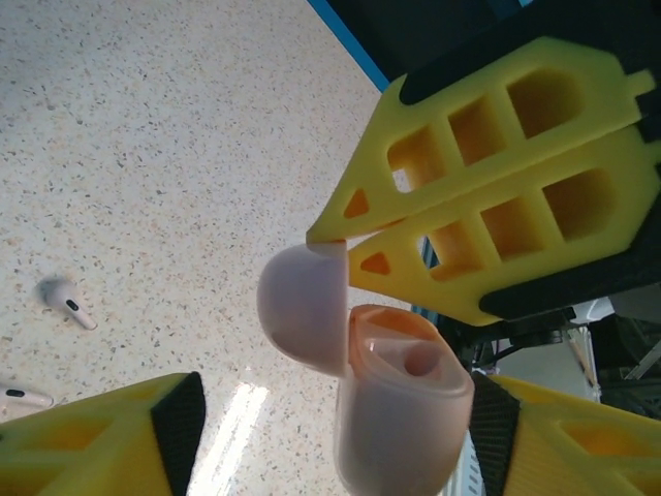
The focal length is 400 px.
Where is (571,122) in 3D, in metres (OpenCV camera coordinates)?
(0.040, -0.021, 0.066)

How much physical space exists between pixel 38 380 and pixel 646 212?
0.871ft

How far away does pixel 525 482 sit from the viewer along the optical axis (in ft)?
0.226

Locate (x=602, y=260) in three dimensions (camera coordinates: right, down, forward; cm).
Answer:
(4.6, 0.2, 6.7)

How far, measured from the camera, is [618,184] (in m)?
0.065

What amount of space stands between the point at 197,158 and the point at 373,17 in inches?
16.15

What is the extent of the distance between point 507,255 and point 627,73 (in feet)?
0.113

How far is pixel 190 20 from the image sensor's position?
375 mm

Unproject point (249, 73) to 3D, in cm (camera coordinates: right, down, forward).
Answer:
(-8.3, -17.7, 40.8)

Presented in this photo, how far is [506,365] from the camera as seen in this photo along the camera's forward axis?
0.597 m

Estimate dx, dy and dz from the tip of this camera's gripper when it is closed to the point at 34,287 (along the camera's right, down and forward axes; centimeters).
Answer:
(-16.8, -1.1, 13.1)

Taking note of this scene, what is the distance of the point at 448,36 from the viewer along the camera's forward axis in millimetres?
577

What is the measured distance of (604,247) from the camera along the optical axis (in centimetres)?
6.7

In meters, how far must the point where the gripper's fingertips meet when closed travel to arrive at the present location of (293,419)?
0.244

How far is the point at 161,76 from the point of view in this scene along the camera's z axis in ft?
1.089

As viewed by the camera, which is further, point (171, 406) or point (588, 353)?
point (588, 353)

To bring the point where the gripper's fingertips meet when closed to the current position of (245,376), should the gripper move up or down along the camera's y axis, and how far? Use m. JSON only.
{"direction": "down", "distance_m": 0.061}

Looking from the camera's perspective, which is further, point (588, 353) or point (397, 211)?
point (588, 353)

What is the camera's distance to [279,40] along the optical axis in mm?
462

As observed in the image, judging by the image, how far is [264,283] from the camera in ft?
0.234

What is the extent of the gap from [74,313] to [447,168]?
0.229m

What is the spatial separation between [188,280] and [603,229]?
10.62 inches

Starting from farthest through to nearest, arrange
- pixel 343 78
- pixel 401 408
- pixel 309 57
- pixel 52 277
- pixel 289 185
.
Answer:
pixel 343 78 → pixel 309 57 → pixel 289 185 → pixel 52 277 → pixel 401 408

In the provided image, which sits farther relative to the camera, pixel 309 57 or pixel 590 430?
pixel 309 57

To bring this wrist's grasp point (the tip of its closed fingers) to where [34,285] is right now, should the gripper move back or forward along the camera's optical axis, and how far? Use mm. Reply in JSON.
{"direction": "forward", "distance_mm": 132}

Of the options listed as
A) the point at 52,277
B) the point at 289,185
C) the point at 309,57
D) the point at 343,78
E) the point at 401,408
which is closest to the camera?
the point at 401,408

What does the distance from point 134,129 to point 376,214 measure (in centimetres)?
28.1
